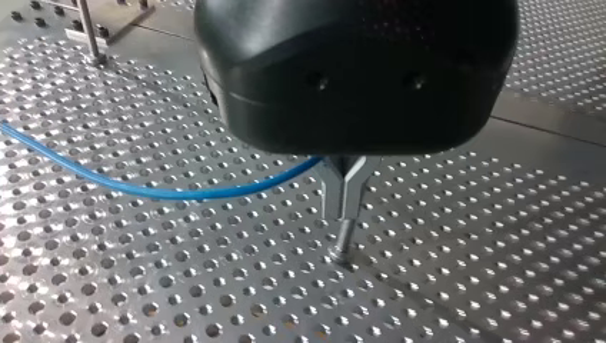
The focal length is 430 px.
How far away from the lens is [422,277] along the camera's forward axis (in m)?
0.30

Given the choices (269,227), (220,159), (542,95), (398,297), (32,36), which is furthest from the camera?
(542,95)

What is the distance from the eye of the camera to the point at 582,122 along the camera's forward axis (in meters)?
0.46

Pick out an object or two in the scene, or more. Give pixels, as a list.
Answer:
- blue cable [143,190]

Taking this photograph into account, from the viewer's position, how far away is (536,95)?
0.48 metres

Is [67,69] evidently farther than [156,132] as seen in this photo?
Yes

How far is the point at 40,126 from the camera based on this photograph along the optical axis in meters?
0.36

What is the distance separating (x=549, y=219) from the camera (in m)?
0.35

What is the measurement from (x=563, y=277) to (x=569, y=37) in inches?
17.11

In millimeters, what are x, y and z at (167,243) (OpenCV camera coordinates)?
(-93, 42, 291)

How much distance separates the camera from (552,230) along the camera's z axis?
34.0 centimetres

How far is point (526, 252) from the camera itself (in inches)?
12.78

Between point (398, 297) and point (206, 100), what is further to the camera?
point (206, 100)

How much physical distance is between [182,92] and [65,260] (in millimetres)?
196

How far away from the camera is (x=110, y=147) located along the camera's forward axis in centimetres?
34.9

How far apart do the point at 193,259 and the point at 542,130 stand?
1.180 feet

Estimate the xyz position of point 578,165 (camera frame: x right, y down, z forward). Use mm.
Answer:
(251, -15, 403)

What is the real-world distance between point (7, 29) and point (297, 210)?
0.38 metres
